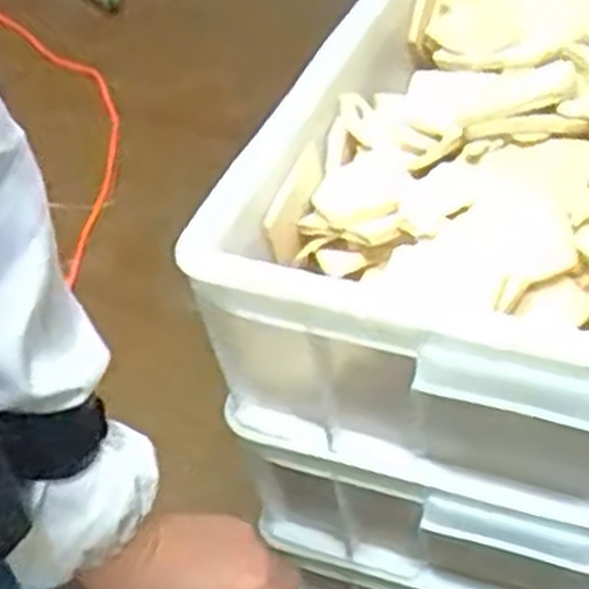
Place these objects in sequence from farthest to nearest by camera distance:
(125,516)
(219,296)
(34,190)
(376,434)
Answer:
(376,434) > (219,296) > (125,516) > (34,190)

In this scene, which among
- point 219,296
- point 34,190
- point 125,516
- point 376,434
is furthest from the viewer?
point 376,434

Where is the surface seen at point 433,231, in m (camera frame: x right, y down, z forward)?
(0.083, -0.037, 0.549)

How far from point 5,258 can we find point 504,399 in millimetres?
242

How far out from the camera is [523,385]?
45.0 centimetres

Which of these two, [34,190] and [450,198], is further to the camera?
[450,198]

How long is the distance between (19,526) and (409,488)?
0.800 feet

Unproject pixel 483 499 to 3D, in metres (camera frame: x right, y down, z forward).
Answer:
(0.116, 0.125, 0.543)

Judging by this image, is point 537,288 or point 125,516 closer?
point 125,516

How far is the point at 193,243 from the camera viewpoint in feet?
1.666

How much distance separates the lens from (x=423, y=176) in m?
0.578

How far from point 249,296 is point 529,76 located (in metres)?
0.278

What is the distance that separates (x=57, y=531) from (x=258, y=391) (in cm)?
18.0

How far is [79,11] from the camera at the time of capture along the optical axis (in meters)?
2.361

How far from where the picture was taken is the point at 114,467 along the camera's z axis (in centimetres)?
45.2

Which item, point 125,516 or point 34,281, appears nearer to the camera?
point 34,281

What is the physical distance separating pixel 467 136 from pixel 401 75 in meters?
0.198

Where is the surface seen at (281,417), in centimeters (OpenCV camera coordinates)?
(-0.9, 7.9, 58.8)

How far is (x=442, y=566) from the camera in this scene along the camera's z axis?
2.099 feet

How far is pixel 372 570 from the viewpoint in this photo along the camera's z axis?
66.0 cm

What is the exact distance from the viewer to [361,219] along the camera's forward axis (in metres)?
0.565

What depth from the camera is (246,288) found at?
1.628 feet

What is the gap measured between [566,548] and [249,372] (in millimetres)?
226
